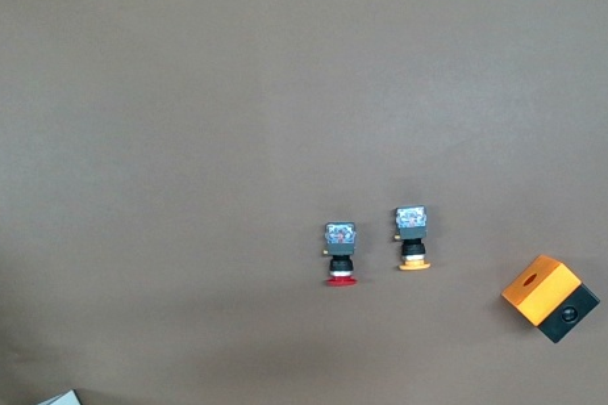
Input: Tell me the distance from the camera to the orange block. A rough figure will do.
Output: Somewhere near 574 mm.
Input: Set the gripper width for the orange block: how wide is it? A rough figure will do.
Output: Just about 71 mm.
